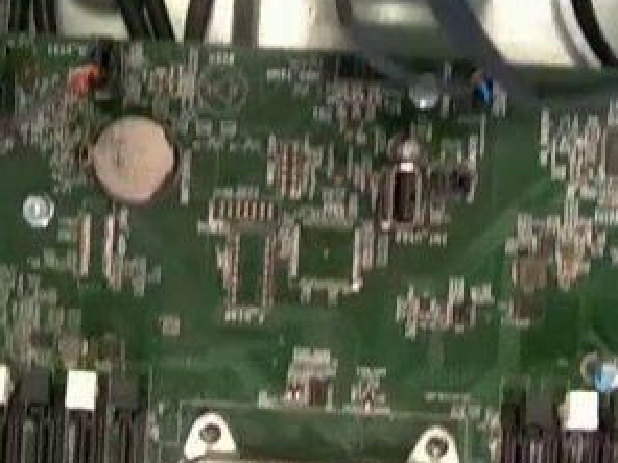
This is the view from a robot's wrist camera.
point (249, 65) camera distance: 20.6 centimetres
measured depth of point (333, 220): 20.8 centimetres
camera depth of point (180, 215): 20.5 centimetres
